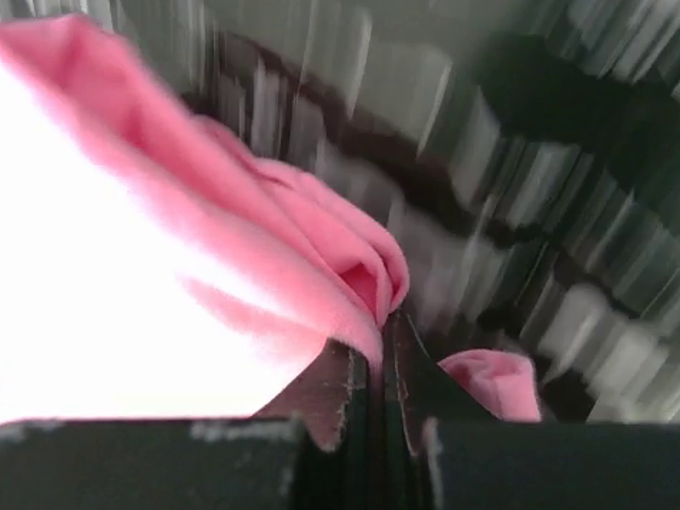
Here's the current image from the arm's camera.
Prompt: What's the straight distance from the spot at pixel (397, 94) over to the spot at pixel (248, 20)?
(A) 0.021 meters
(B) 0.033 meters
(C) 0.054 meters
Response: (C) 0.054 meters

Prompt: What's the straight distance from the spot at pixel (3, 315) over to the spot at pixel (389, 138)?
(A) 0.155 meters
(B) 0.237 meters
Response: (A) 0.155 meters

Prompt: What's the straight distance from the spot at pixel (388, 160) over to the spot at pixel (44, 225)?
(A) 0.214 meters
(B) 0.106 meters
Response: (B) 0.106 meters

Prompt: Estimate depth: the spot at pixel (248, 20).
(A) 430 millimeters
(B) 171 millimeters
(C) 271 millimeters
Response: (B) 171 millimeters

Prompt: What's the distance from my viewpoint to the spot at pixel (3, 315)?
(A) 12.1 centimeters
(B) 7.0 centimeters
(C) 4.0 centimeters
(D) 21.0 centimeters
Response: (D) 21.0 centimeters

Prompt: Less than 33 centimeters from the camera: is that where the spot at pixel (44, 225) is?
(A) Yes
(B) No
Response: (A) Yes

